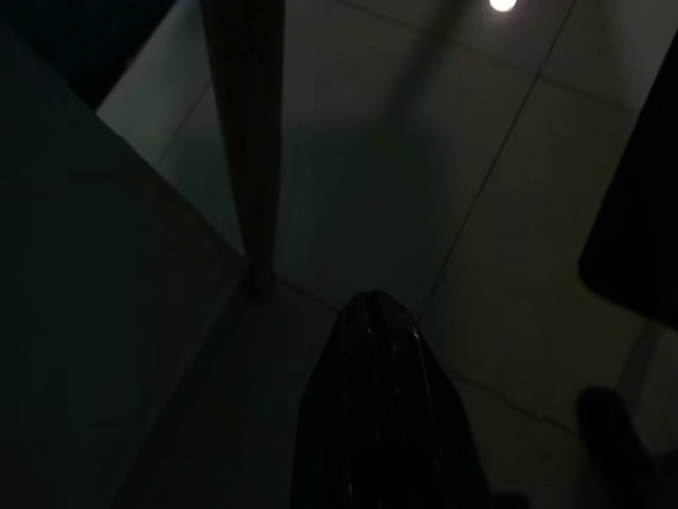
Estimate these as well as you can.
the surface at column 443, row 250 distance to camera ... 74.4 centimetres
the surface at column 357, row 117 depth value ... 82.9 centimetres
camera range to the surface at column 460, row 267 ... 73.6 centimetres
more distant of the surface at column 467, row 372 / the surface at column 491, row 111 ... the surface at column 491, row 111
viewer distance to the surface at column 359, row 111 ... 83.1 centimetres
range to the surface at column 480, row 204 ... 76.7 centimetres
